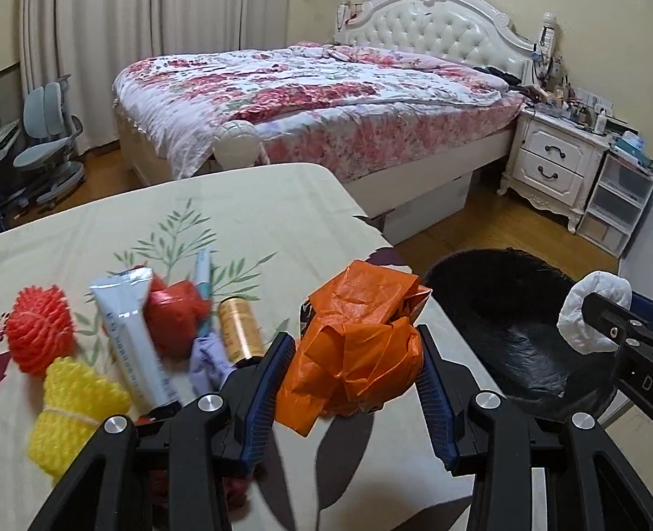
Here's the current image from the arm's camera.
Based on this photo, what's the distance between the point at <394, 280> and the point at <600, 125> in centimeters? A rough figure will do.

202 centimetres

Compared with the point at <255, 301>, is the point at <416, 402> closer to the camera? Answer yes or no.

yes

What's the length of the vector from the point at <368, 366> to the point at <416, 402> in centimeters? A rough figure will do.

12 centimetres

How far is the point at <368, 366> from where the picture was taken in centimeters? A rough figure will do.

8 centimetres

